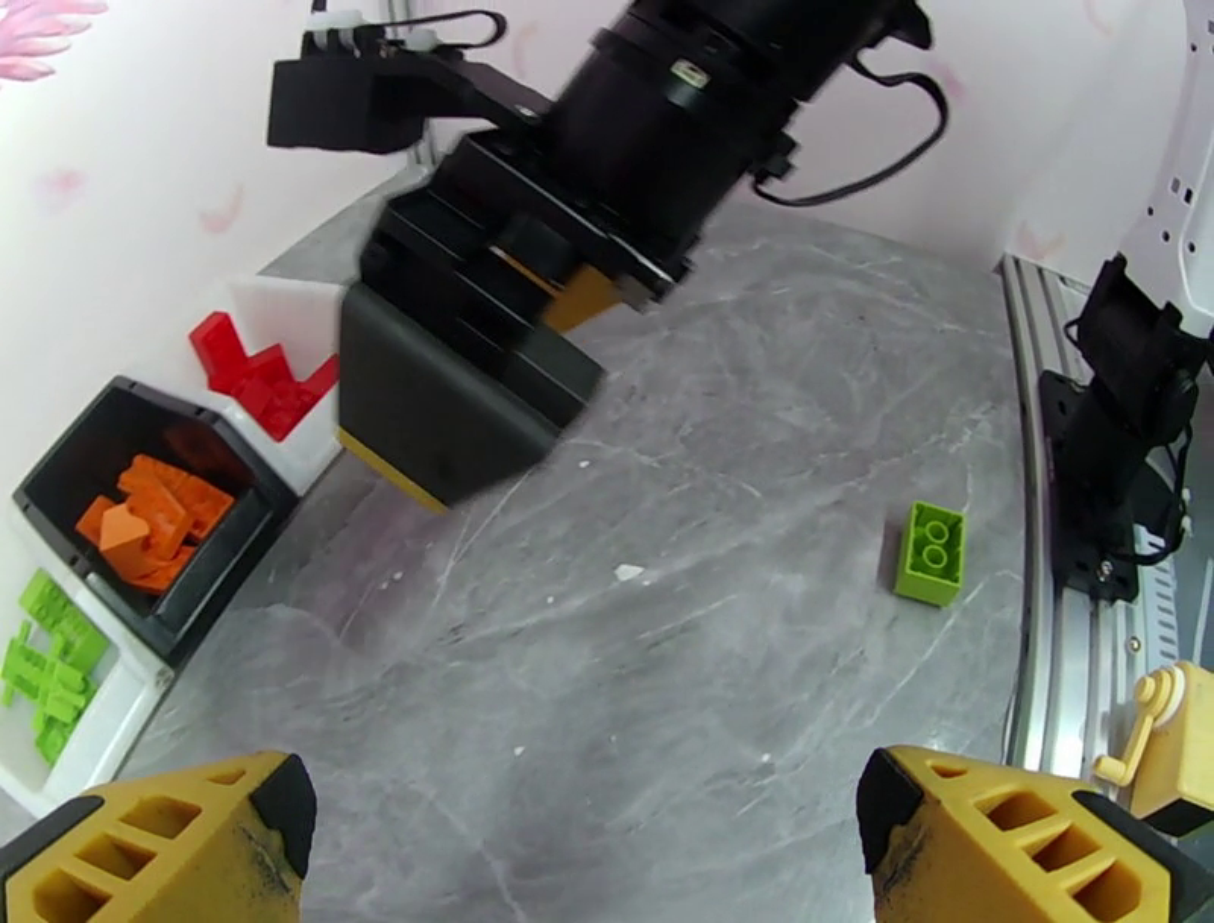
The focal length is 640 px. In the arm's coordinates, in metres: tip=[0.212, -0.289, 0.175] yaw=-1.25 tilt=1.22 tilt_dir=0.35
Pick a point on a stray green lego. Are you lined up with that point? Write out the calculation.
Stray green lego: at (934, 536)
Where the gripper would land if lowered vertically: (622, 887)
Offset right in the image ~ 0.170 m
Offset up in the image ~ 0.152 m
Image right, in the arm's axes = (cos(yaw), sin(yaw)) = (cos(-1.25), sin(-1.25)) = (0.315, -0.949)
Image up, in the arm's axes = (-sin(yaw), cos(yaw)) = (0.949, 0.315)
Move = offset right * image right + offset up * image up = 0.170 * (0.315, -0.949) + 0.152 * (0.949, 0.315) = (0.198, -0.113) m
Goal = tip + move = (0.212, -0.289) + (0.198, -0.113) = (0.410, -0.402) m
Distance to move = sqrt(0.198**2 + (-0.113)**2) = 0.228 m
Lined up (within 0.02 m)? 0.228 >= 0.02, so no
